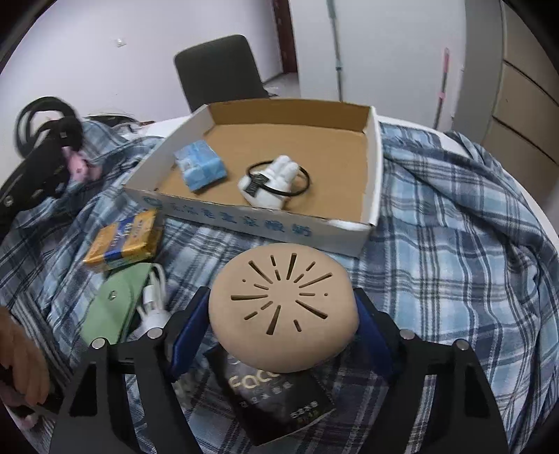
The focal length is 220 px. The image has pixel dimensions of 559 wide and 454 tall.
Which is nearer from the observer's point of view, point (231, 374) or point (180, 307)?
point (231, 374)

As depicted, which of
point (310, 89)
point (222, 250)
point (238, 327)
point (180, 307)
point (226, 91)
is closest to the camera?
point (238, 327)

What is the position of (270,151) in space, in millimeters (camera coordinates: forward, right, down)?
(236, -10, -95)

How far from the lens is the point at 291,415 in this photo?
0.078m

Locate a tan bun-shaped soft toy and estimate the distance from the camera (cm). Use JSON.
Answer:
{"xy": [283, 310], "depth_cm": 9.8}

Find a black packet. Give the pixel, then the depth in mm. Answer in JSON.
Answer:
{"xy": [272, 401], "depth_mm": 83}

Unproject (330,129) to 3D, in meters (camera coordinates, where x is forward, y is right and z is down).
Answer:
(0.249, 0.067, -0.134)

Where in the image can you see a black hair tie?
(256,184)

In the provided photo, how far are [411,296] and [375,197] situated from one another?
0.236 ft

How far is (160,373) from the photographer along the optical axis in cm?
5.2

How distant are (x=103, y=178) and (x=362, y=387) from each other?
1.244 feet

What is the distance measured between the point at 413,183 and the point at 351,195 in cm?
7.9

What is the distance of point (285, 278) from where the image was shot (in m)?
0.115

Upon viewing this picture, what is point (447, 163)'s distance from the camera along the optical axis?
6.59 inches

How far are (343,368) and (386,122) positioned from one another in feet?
1.107

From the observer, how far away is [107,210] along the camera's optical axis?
0.677 feet

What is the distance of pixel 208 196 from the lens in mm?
206

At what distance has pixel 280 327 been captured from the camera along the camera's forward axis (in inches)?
3.53

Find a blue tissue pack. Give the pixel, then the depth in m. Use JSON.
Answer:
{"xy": [201, 165], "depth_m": 0.197}

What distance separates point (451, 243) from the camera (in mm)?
140

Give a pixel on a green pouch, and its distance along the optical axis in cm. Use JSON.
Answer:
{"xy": [111, 307], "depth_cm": 13.1}

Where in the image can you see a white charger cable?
(152, 307)

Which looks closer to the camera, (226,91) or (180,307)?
(180,307)
